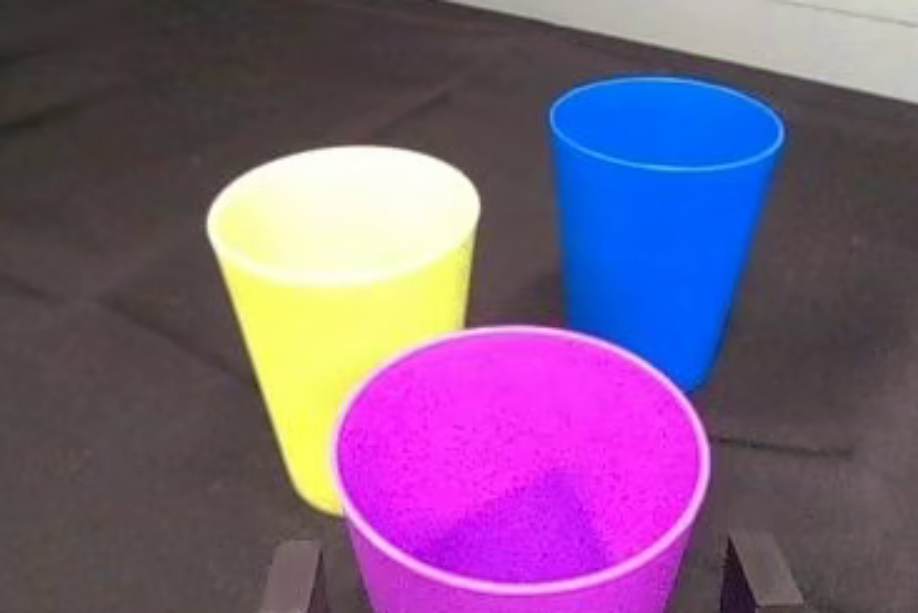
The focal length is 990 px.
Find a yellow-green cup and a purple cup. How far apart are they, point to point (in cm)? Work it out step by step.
Yellow-green cup: at (346, 301), depth ≈ 20.9 cm
Purple cup: at (516, 536), depth ≈ 21.3 cm
Difference across the image ≈ 6.3 cm
Depth difference = 21.3 - 20.9 = 0.4 cm
Distance = sqrt(difference across the image^2 + depth difference^2) = sqrt(6.3^2 + 0.4^2) = 6.3 cm
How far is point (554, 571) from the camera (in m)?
0.22
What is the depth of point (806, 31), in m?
0.76
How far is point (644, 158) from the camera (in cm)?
31.1
